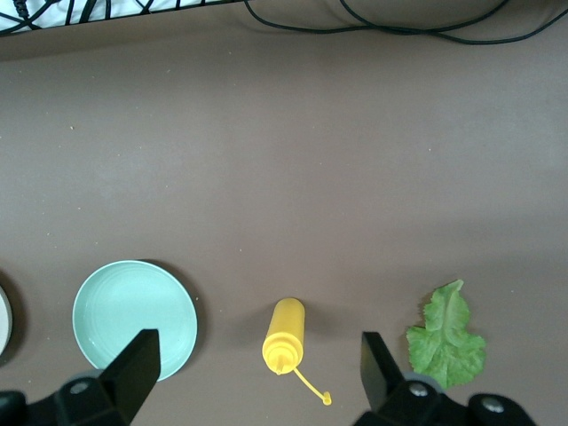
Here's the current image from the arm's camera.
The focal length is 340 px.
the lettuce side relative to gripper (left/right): Right.
